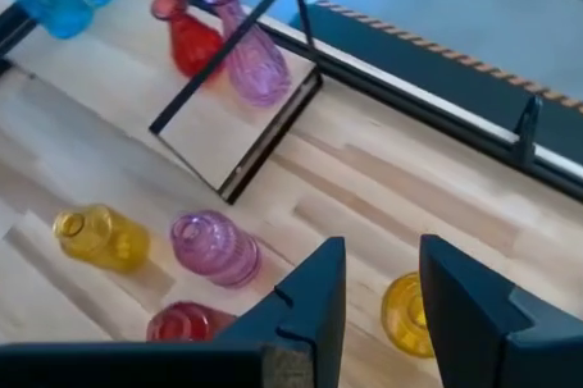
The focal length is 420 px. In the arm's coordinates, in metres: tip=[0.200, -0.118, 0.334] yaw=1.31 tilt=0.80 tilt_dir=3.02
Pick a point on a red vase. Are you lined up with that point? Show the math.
Red vase: pixel (195, 39)
Spot straight below the gripper: (402, 337)
Error right in the picture: about -0.218 m
Error up in the picture: about 0.317 m
Picture right, in the arm's axes = (cos(yaw), sin(yaw)) = (cos(1.31), sin(1.31)) = (0.258, 0.966)
Picture up, in the arm's axes = (-sin(yaw), cos(yaw)) = (-0.966, 0.258)
Move = error right * picture right + error up * picture up = -0.218 * (0.258, 0.966) + 0.317 * (-0.966, 0.258) = (-0.362, -0.129) m
New position = tip + move = (0.200, -0.118) + (-0.362, -0.129) = (-0.162, -0.247) m
Distance to move = sqrt((-0.362)^2 + (-0.129)^2) = 0.384 m
Lined up (within 0.02 m)? 0.384 >= 0.02, so no
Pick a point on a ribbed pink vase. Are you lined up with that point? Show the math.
Ribbed pink vase: pixel (217, 252)
Spot straight below the gripper: (402, 337)
Error right in the picture: about -0.166 m
Error up in the picture: about 0.073 m
Picture right, in the arm's axes = (cos(yaw), sin(yaw)) = (cos(1.31), sin(1.31)) = (0.258, 0.966)
Picture up, in the arm's axes = (-sin(yaw), cos(yaw)) = (-0.966, 0.258)
Move = error right * picture right + error up * picture up = -0.166 * (0.258, 0.966) + 0.073 * (-0.966, 0.258) = (-0.113, -0.142) m
New position = tip + move = (0.200, -0.118) + (-0.113, -0.142) = (0.087, -0.260) m
Distance to move = sqrt((-0.113)^2 + (-0.142)^2) = 0.181 m
Lined up (within 0.02 m)? 0.181 >= 0.02, so no
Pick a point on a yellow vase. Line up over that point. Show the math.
Yellow vase: pixel (100, 237)
Spot straight below the gripper: (402, 337)
Error right in the picture: about -0.295 m
Error up in the picture: about 0.093 m
Picture right, in the arm's axes = (cos(yaw), sin(yaw)) = (cos(1.31), sin(1.31)) = (0.258, 0.966)
Picture up, in the arm's axes = (-sin(yaw), cos(yaw)) = (-0.966, 0.258)
Move = error right * picture right + error up * picture up = -0.295 * (0.258, 0.966) + 0.093 * (-0.966, 0.258) = (-0.166, -0.261) m
New position = tip + move = (0.200, -0.118) + (-0.166, -0.261) = (0.034, -0.379) m
Distance to move = sqrt((-0.166)^2 + (-0.261)^2) = 0.309 m
Lined up already (within 0.02 m)? 0.309 >= 0.02, so no
